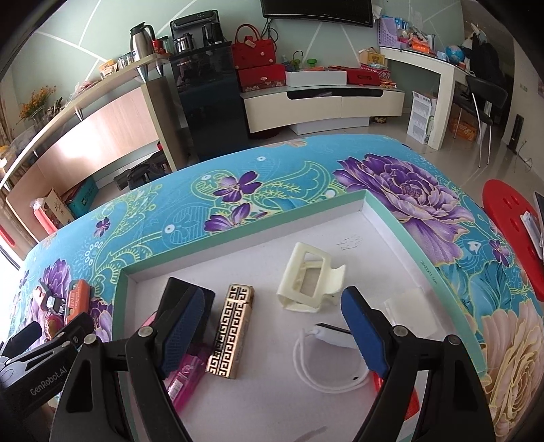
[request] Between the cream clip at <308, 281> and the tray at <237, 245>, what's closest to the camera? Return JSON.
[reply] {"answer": "cream clip"}
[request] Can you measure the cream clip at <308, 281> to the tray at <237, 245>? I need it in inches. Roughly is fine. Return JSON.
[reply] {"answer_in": 3}
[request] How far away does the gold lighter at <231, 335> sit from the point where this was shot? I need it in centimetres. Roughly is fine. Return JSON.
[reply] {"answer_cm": 14}
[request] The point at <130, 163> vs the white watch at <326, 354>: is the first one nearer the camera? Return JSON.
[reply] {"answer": false}
